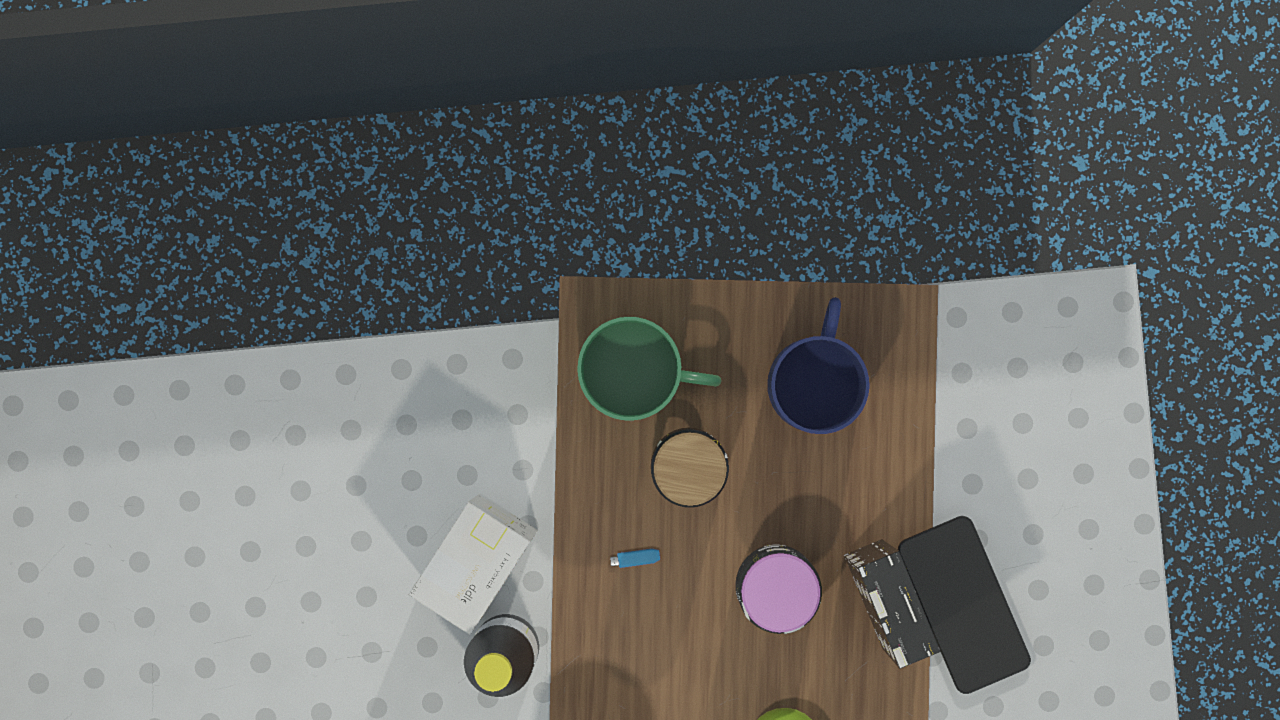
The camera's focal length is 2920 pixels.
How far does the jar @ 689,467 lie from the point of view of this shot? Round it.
2.5 m
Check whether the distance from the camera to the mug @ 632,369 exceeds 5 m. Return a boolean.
false
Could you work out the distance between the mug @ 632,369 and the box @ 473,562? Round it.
0.3 m
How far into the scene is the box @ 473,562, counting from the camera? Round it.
2.5 m
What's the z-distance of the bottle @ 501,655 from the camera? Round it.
2.4 m
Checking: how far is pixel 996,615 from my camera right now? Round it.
2.6 m
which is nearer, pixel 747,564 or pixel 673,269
pixel 747,564
